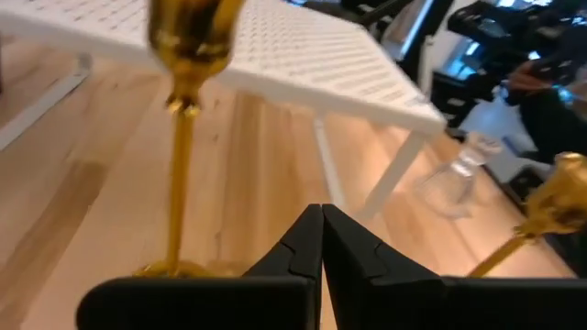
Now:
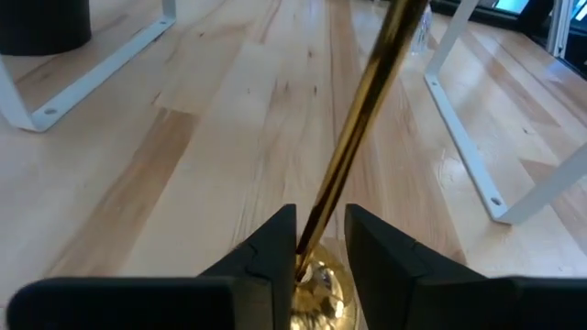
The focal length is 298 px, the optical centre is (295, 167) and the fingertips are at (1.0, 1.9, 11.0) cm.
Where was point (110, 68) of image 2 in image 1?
[25, 123]
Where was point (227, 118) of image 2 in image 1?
[136, 167]
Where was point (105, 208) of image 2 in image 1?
[21, 254]
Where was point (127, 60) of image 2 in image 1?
[43, 114]
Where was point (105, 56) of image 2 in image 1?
[19, 109]
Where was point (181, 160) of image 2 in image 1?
[91, 208]
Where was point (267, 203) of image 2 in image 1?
[163, 241]
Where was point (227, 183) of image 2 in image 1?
[131, 226]
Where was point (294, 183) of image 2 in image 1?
[188, 223]
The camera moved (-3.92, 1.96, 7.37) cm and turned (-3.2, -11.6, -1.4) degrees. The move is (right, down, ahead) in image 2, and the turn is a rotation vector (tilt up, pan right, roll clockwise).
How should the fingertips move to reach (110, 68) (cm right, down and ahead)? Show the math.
Same point in image 1: (25, 123)
Lens distortion: small
Without the rotation = (25, 123) rotated by (3.2, 11.6, 1.4) degrees = (118, 108)
Shift in y = 108 - 68 = 40 px
Pixels from centre = 108 - 167 = -59 px
Depth = (focal length * move down - pixels from centre * move ahead) / shift = (298 * 1.96 - (-59) * 7.37) / 40 = (584.08 - (-434.83)) / 40 = 1018.91 / 40 = 25.5 cm
Right of the camera ≈ -16.0 cm
Down from the camera ≈ -8.6 cm
Offset = (right, down, depth) - fingertips = (-16.0, -8.6, 25.5) - (1.0, 1.9, 11.0) = (-17.0, -10.5, 14.5) cm
Between the fingers? no
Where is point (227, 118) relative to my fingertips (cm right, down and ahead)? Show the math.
Same point in image 1: (136, 167)
Lens distortion: small
Without the rotation = (136, 167) rotated by (3.2, 11.6, 1.4) degrees = (207, 148)
Shift in y = 148 - 118 = 30 px
Pixels from centre = 148 - 167 = -19 px
Depth = (focal length * move down - pixels from centre * move ahead) / shift = (298 * 1.96 - (-19) * 7.37) / 30 = (584.08 - (-140.03)) / 30 = 724.11 / 30 = 24.1 cm
Right of the camera = (x - centre x) * depth / focal length = (227 - 295) * 24.1 / 298 = -5.5 cm
Down from the camera = (y - centre y) * depth / focal length = (118 - 167) * 24.1 / 298 = -4.0 cm
Offset = (right, down, depth) - fingertips = (-5.5, -4.0, 24.1) - (1.0, 1.9, 11.0) = (-6.5, -5.9, 13.1) cm
Between the fingers? no
